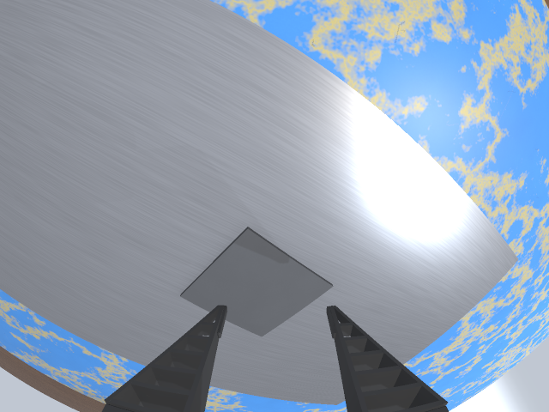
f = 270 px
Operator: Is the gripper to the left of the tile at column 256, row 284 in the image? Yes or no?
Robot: no
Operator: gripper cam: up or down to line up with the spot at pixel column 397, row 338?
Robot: down
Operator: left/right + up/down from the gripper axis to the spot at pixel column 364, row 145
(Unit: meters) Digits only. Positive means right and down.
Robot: [0.044, -0.086]
